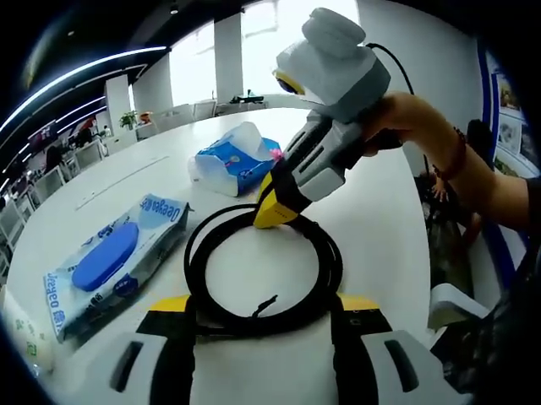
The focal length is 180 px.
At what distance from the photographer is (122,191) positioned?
10.56 inches

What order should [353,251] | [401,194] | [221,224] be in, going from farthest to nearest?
[401,194]
[221,224]
[353,251]

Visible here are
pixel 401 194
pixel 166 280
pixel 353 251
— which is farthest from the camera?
pixel 401 194

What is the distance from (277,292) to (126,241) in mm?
158

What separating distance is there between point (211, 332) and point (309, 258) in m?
0.100

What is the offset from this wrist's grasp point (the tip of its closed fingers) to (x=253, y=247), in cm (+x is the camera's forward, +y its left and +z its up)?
(3.8, 1.2, 1.9)

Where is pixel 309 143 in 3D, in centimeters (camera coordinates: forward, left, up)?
(15.6, -3.8, 6.6)

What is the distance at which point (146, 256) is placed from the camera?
0.414 feet

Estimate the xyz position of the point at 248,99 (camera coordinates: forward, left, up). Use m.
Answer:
(2.035, 0.284, 1.522)

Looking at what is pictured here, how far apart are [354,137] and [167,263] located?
18.3 cm

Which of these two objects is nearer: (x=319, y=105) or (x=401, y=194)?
(x=319, y=105)

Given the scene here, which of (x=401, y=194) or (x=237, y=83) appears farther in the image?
(x=237, y=83)

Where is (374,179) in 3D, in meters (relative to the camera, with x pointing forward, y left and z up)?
(0.282, -0.191, 0.062)

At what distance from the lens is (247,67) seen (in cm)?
201.4

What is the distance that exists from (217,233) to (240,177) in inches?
3.22

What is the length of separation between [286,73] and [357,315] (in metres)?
0.152

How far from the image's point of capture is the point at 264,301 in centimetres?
11.9

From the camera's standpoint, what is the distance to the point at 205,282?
130 millimetres

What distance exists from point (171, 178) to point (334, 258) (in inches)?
11.81

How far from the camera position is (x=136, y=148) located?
0.585 metres

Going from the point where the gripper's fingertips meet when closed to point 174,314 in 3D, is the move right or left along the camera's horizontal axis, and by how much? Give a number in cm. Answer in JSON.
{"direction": "left", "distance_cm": 4.6}

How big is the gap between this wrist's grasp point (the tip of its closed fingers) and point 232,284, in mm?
28

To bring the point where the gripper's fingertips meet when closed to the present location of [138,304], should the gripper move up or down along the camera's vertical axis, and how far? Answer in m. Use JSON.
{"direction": "down", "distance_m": 0.026}

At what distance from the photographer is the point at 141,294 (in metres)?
0.113

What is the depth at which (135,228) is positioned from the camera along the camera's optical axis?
161 mm

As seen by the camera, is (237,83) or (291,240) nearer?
(291,240)

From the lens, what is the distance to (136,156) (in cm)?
47.1
